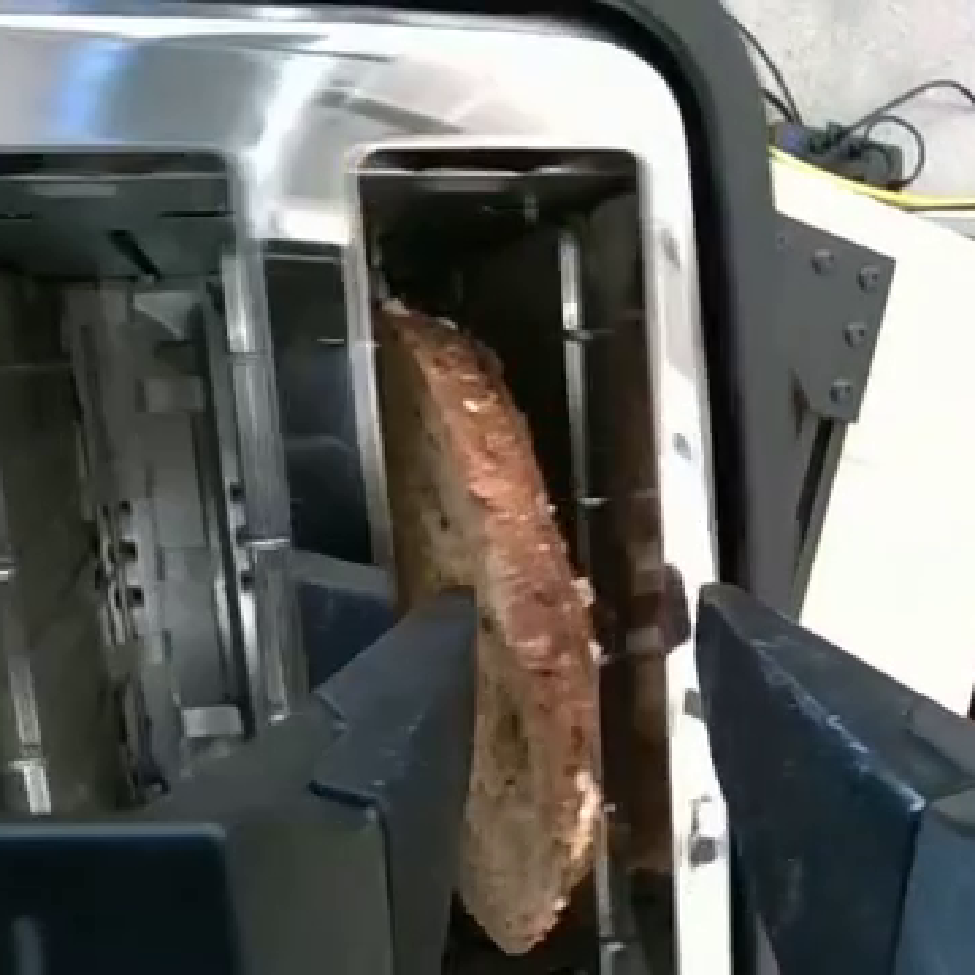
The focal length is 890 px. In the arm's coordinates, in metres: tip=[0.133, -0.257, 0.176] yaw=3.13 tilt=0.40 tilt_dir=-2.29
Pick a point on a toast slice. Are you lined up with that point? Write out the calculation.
Toast slice: pixel (507, 651)
Going straight down, the gripper lands at: (603, 633)
Gap right in the image ≈ -0.013 m
Gap up in the image ≈ 0.000 m
Image right, in the arm's axes = (cos(yaw), sin(yaw)) = (cos(3.13), sin(3.13)) = (-1.000, 0.012)
Image up, in the arm's axes = (-sin(yaw), cos(yaw)) = (-0.012, -1.000)
Move = gap right * image right + gap up * image up = -0.013 * (-1.000, 0.012) + 0.000 * (-0.012, -1.000) = (0.013, 0.000) m
Target = tip + move = (0.133, -0.257) + (0.013, 0.000) = (0.146, -0.257) m
Length of the move = sqrt(0.013^2 + 0.000^2) = 0.013 m
Lined up (within 0.02 m)? 0.013 < 0.02, so yes
